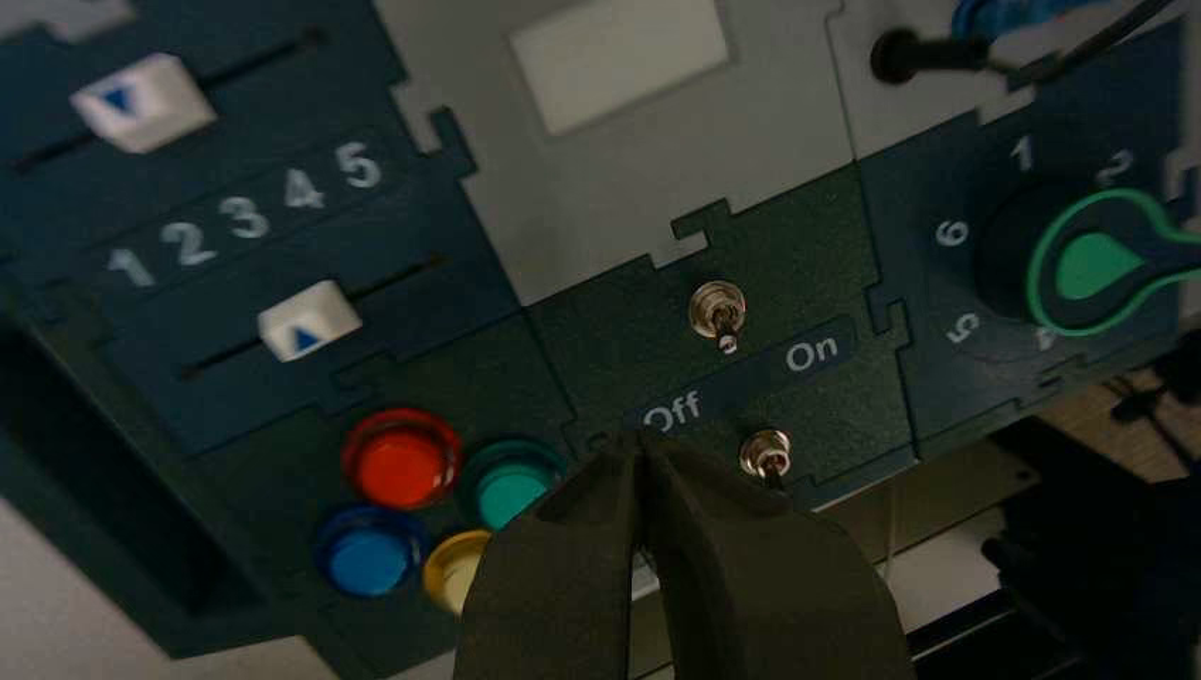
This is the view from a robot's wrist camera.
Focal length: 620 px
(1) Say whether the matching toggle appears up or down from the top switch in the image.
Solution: down
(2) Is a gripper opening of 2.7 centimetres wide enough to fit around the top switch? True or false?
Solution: true
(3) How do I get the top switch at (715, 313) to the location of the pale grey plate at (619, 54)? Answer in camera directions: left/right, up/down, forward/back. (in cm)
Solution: left 2.7, up 6.1 and back 2.3
